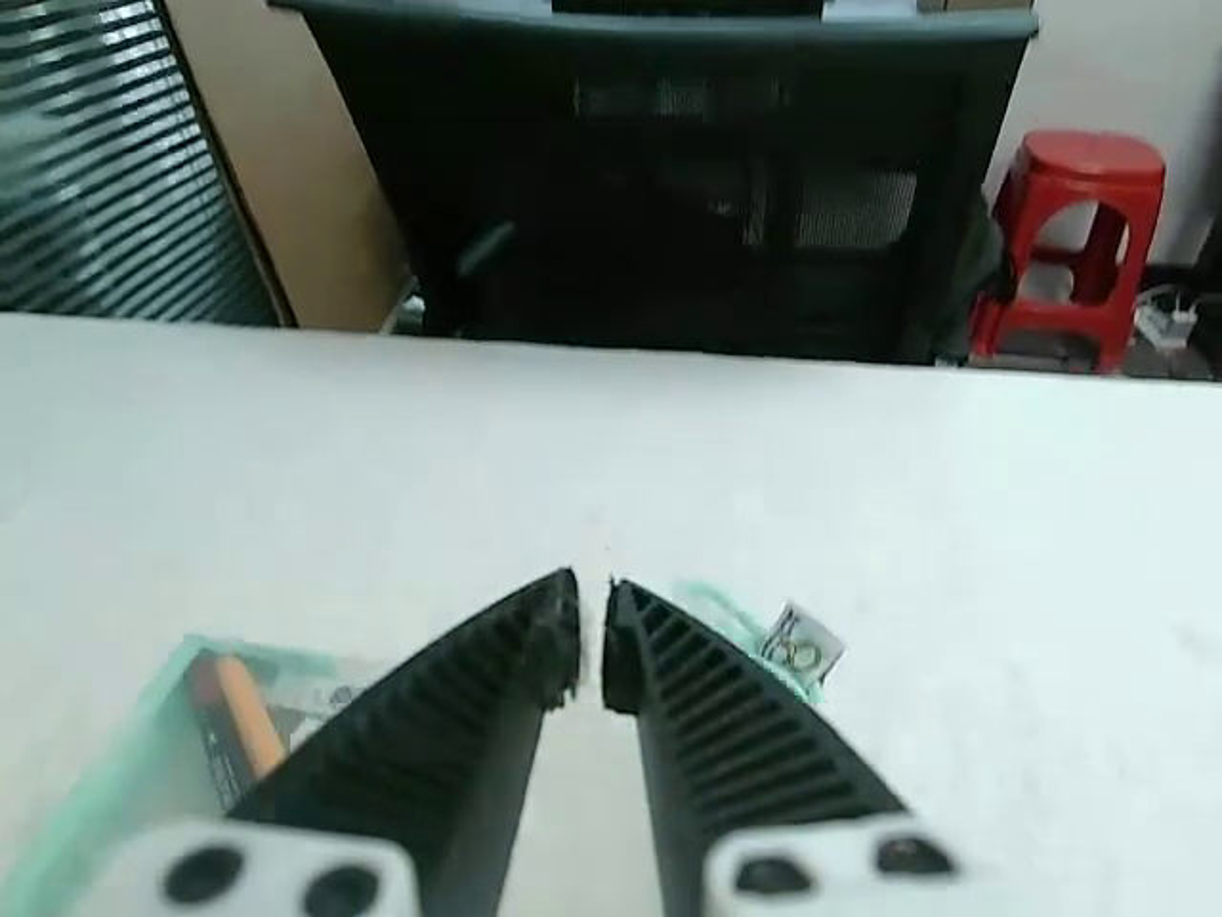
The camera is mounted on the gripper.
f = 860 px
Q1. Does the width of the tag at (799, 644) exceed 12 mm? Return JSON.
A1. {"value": true}

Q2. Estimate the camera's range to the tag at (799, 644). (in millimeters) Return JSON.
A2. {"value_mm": 353}

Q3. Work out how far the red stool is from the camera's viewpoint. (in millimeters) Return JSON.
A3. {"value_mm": 1637}

